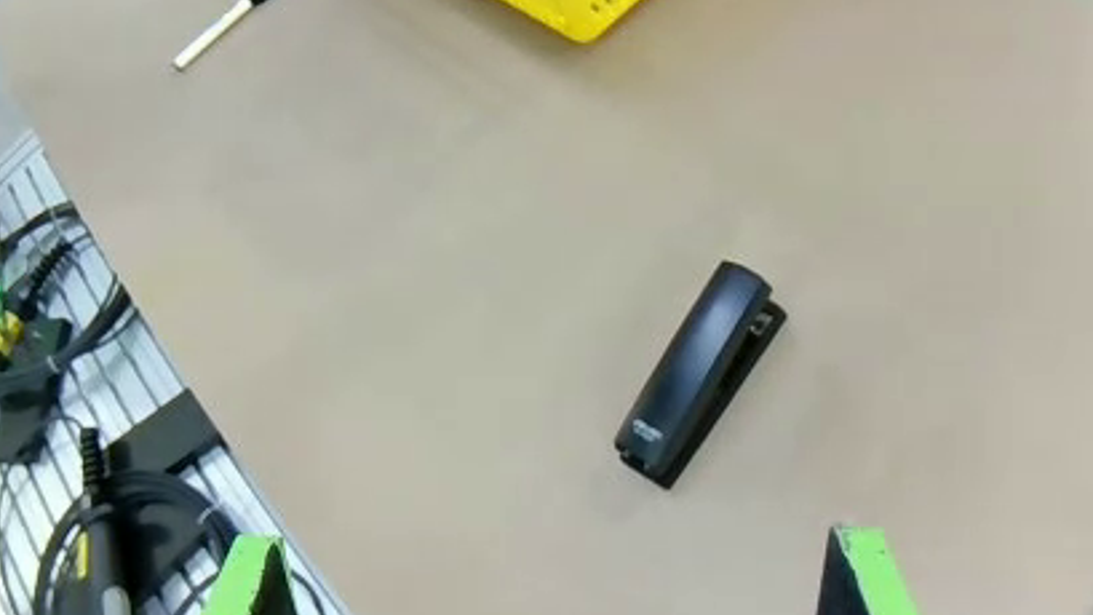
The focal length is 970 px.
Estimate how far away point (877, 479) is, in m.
0.469
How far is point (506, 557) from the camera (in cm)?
50.5
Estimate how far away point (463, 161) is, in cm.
65.6
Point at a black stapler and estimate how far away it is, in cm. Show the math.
Position in the image: (736, 319)
Opposite edges: (638, 468), (760, 279)
Span in pixels = √((760 - 638)² + (468 - 279)²) = 225 px
Physical span ≈ 11.4 cm
Distance = focal length · physical span / span in pixels = 970 · 11.4 / 225 = 49.1 cm
